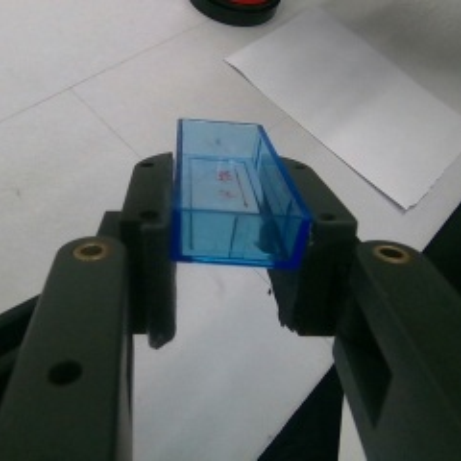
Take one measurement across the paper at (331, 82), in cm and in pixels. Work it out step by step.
Real size ≈ 14.5 cm
Opposite edges: (271, 34), (443, 170)
Apparent size = √((443 − 271)² + (170 − 34)²) = 219 px
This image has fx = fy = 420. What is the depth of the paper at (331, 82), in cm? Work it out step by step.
Depth = focal length × real size ÷ apparent size = 420 × 14.5 ÷ 219 = 27.8 cm
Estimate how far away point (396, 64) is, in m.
0.300
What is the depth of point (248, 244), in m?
0.093
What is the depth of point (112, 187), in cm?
21.0
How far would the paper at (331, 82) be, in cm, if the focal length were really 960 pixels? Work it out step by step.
Depth = focal length × real size ÷ apparent size = 960 × 14.5 ÷ 219 = 63.6 cm
